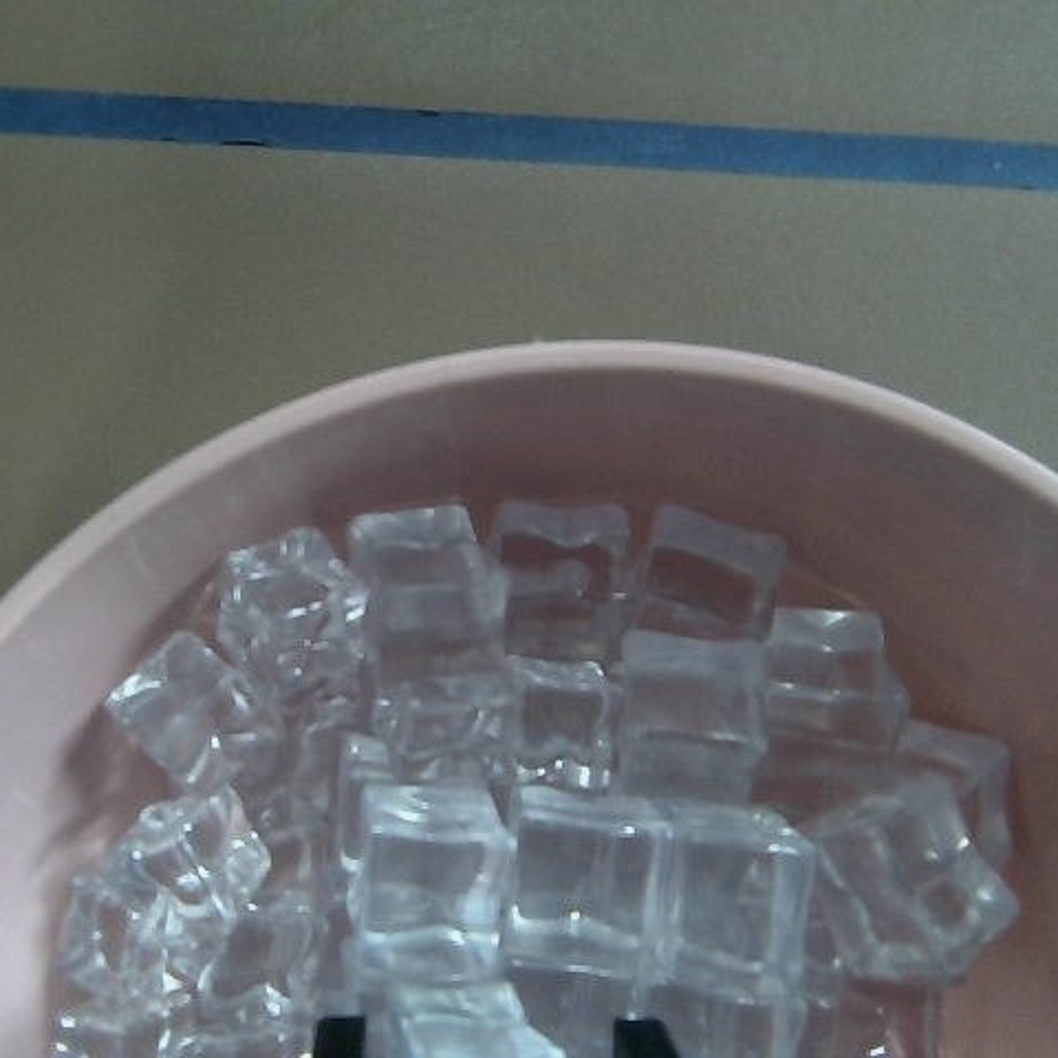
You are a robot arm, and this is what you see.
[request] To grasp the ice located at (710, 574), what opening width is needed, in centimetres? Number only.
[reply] 2.3
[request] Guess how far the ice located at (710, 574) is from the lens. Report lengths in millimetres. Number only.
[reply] 176
